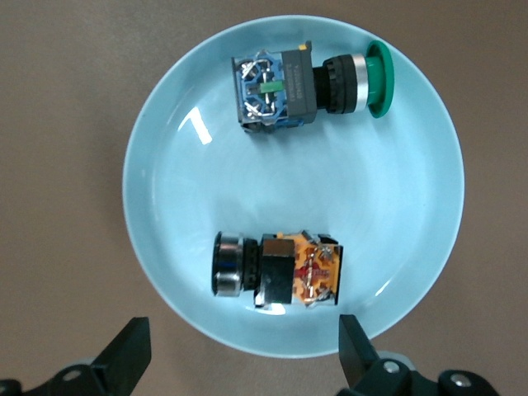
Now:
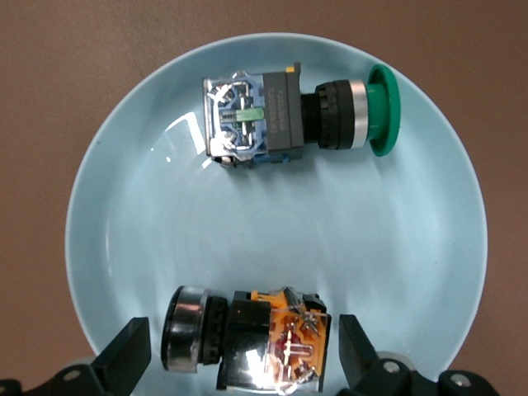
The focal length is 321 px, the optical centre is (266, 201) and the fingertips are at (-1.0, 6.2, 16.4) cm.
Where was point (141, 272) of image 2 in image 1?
[183, 223]
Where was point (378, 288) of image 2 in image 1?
[377, 226]
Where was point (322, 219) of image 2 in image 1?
[331, 173]
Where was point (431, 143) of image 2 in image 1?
[419, 104]
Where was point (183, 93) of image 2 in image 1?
[209, 71]
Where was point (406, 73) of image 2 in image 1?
[398, 45]
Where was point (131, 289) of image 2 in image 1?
[176, 238]
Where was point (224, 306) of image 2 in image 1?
[256, 244]
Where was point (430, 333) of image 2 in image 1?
[418, 261]
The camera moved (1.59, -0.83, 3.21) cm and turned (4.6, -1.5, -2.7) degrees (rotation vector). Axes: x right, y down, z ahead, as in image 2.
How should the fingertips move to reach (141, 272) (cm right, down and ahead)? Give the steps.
Same point in image 1: (183, 223)
Lens distortion: small
Corrected for the turn = (183, 223) rotated by (-4.6, 1.5, 2.7) degrees = (190, 245)
Parallax in x = 190 - 141 = 49 px
Pixels from centre = 190 - 266 = -76 px
Depth = (focal length × move right - pixels from centre × move ahead) / parallax = (321 × 1.59 - (-76) × 3.21) / 49 = (510.39 - (-243.96)) / 49 = 754.35 / 49 = 15.4 cm
Right of the camera = (x - centre x) × depth / focal length = (141 - 266) × 15.4 / 321 = -6.0 cm
Down from the camera = (y - centre y) × depth / focal length = (272 - 201) × 15.4 / 321 = 3.4 cm
Offset = (right, down, depth) - fingertips = (-6.0, 3.4, 15.4) - (-1.0, 6.2, 16.4) = (-5.0, -2.8, -1.0) cm
Would the fingertips close on that exact spot? no
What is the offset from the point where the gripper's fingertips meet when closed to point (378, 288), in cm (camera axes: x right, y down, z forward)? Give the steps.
Same point in image 1: (377, 226)
Lens distortion: small
Corrected for the turn = (377, 226) rotated by (-4.6, 1.5, 2.7) degrees = (386, 258)
Parallax in y = 258 - 288 = -30 px
Pixels from centre = 258 - 201 = 57 px
Depth = (focal length × move down - pixels from centre × move ahead) / parallax = (321 × (-0.83) - 57 × 3.21) / (-30) = (-266.43 - 182.97) / (-30) = -449.4 / (-30) = 15.0 cm
Right of the camera = (x - centre x) × depth / focal length = (378 - 266) × 15.0 / 321 = 5.2 cm
Down from the camera = (y - centre y) × depth / focal length = (288 - 201) × 15.0 / 321 = 4.1 cm
Offset = (right, down, depth) - fingertips = (5.2, 4.1, 15.0) - (-1.0, 6.2, 16.4) = (6.2, -2.1, -1.4) cm
Would the fingertips close on that exact spot? no
